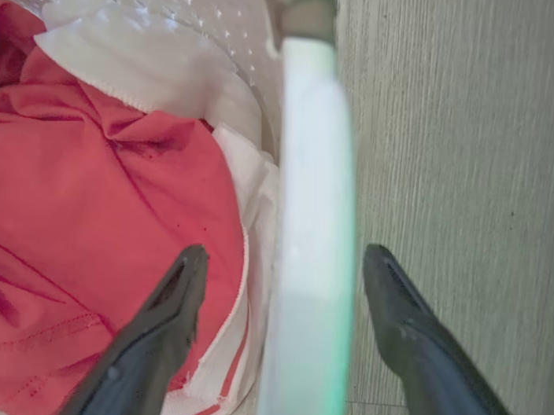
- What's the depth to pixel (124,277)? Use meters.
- 0.163 m
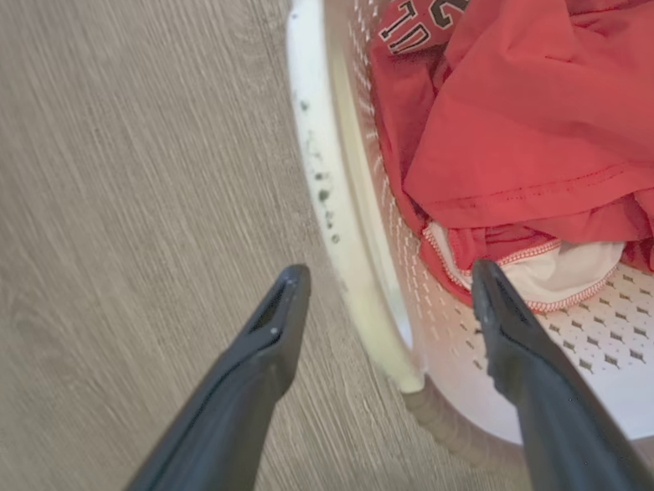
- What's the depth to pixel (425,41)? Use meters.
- 0.191 m
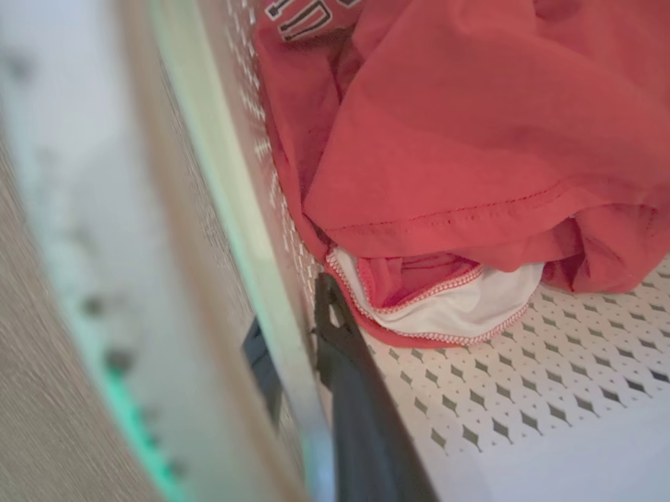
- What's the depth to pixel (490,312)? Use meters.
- 0.165 m
